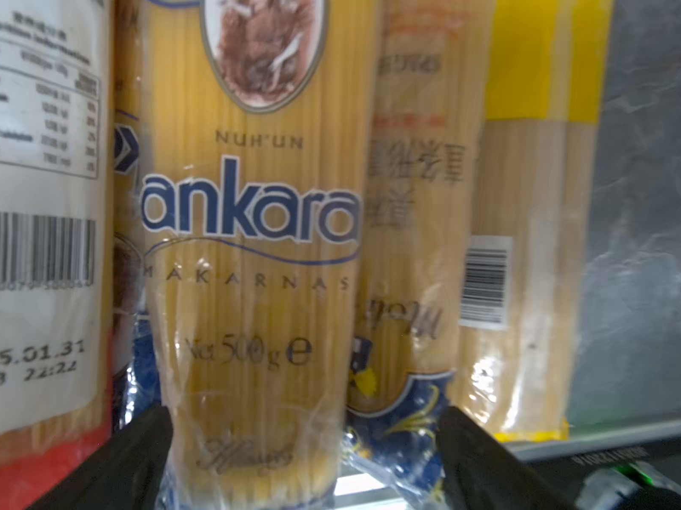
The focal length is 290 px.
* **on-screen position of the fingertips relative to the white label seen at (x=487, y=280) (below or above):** below
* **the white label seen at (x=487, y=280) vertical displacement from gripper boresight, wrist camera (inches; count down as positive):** -0.9
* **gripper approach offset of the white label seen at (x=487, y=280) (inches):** 1.7
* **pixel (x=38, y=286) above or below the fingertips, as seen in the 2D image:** above
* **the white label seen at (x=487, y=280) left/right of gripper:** right
